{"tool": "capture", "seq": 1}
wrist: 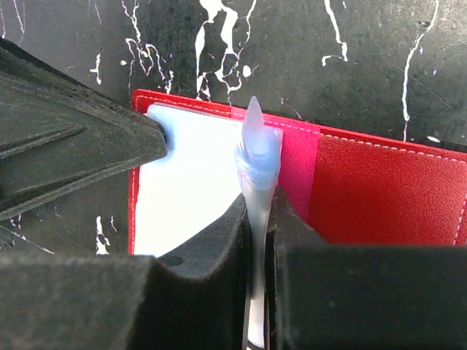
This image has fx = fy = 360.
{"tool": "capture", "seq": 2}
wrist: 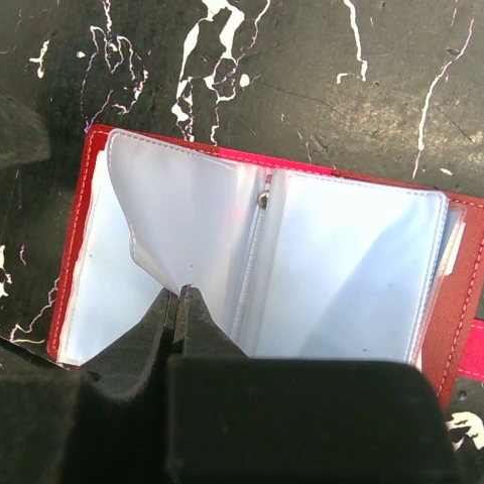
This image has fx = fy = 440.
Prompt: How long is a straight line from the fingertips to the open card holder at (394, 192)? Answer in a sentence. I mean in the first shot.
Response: The open card holder at (394, 192) sits 5.2cm from the gripper's fingertips.

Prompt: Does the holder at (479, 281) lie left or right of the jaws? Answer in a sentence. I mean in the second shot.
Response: The lateral correction needed for the holder at (479, 281) is to the right.

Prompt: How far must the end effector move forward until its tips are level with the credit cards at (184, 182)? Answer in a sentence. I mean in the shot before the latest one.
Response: Looking down the gripper's axis, the fingertips are behind the credit cards at (184, 182) by 2.0cm.

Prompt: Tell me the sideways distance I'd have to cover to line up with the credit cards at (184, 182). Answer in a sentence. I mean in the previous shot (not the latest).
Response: The side offset from the fingertips to the credit cards at (184, 182) works out to 3.8cm to the left.

